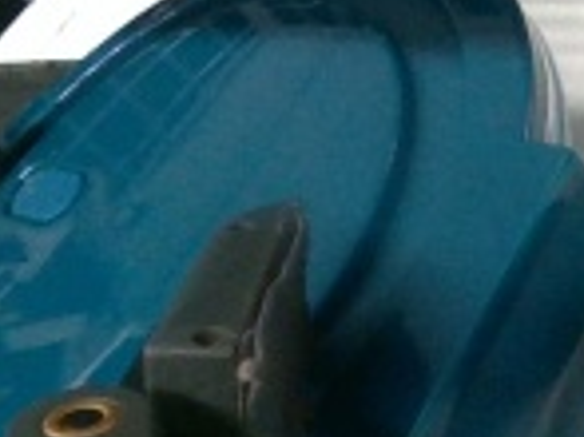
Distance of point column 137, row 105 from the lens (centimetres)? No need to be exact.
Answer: 19 cm
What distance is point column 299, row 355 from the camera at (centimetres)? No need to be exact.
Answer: 9 cm
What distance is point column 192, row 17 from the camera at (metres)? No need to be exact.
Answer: 0.20 m
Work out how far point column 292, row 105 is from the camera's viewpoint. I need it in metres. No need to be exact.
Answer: 0.16 m
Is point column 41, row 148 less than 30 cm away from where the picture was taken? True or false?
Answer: True
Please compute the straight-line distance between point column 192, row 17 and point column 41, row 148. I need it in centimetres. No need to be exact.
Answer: 5 cm
